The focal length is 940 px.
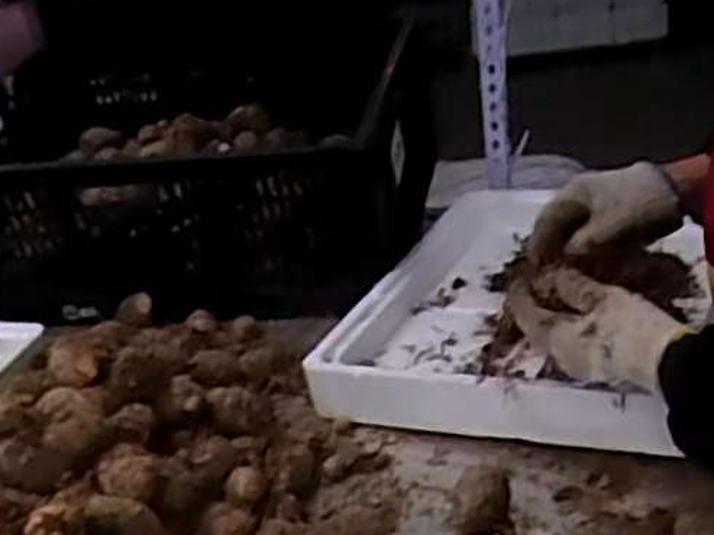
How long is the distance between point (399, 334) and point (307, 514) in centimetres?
23.9

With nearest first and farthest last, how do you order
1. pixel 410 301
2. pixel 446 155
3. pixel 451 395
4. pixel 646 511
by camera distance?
pixel 646 511 < pixel 451 395 < pixel 410 301 < pixel 446 155

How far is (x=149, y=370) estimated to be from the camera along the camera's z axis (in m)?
0.772

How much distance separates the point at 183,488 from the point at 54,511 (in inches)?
4.44

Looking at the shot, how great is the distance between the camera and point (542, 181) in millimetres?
1962

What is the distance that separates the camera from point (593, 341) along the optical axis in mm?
648

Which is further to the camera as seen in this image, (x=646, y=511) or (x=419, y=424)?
(x=419, y=424)

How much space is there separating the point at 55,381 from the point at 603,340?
17.20 inches

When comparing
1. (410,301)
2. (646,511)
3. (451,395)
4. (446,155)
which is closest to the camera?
(646,511)

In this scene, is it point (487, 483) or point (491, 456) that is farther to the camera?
point (491, 456)

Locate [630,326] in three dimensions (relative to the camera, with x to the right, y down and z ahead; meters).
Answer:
(0.187, 0.040, 0.637)

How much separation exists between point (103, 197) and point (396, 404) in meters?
0.440

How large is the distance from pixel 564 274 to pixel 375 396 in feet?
0.734

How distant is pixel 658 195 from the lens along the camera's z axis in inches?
28.43

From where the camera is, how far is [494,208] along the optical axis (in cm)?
108.5

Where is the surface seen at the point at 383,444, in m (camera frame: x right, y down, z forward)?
(0.024, 0.157, 0.838)

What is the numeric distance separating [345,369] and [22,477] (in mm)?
297

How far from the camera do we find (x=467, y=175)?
2.051 metres

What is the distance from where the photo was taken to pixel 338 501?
792mm

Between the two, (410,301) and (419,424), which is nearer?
(419,424)

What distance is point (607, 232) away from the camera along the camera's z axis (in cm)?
73.0

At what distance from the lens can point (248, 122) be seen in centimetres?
119.9

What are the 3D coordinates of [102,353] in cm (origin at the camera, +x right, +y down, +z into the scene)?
(-21.8, 7.4, 81.8)
